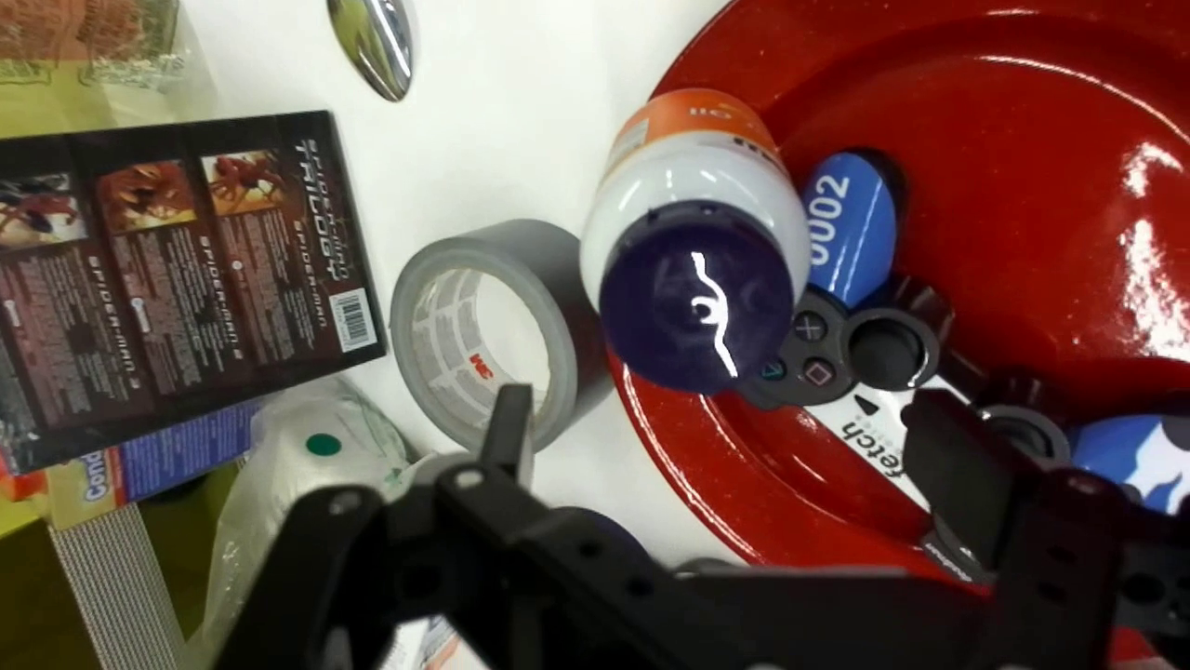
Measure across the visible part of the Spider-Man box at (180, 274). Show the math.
True size ≈ 14.0 cm
Opposite edges: (167, 126), (194, 418)
Size in pixels = √((194 − 167)² + (418 − 126)²) = 293 px
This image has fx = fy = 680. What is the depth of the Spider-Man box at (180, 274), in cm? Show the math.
Distance from the camera = focal length × true size / size in pixels = 680 × 14.0 / 293 = 32.5 cm
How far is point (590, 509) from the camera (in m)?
0.357
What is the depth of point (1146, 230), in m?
0.209
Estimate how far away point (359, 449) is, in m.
0.381
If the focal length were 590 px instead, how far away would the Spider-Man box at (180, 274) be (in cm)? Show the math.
Distance from the camera = focal length × true size / size in pixels = 590 × 14.0 / 293 = 28.2 cm
